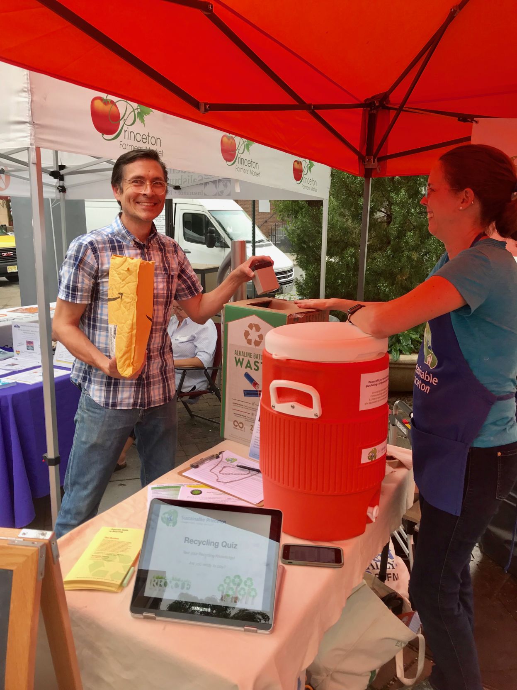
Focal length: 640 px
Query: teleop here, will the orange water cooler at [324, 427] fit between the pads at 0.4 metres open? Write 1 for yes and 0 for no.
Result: 1
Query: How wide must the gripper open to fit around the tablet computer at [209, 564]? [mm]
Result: Probably around 285 millimetres.
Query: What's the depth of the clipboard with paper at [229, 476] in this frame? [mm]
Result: Roughly 1854 millimetres from the viewpoint.
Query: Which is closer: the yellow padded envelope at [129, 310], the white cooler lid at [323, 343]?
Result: The white cooler lid is in front.
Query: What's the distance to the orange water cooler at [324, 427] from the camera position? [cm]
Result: 141.3 centimetres.
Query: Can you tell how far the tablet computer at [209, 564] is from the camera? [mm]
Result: Roughly 1306 millimetres from the viewpoint.
